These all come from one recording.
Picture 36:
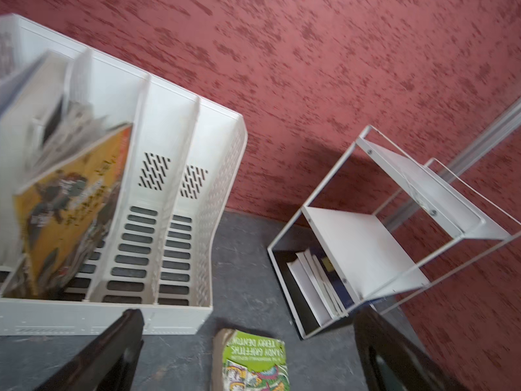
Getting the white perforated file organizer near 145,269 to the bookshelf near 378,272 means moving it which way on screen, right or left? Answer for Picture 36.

right

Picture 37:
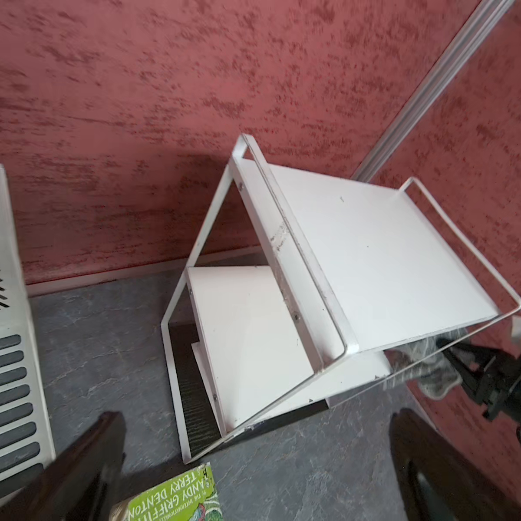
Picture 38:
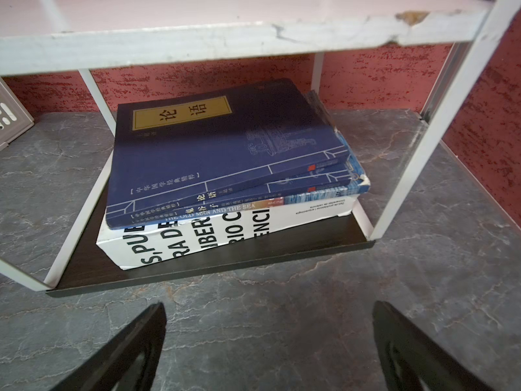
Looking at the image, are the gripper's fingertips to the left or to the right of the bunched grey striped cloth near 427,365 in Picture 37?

left

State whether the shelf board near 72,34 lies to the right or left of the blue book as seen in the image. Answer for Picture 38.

left

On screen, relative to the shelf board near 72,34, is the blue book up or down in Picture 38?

down

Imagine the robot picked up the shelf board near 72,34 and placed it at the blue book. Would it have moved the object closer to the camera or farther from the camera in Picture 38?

farther

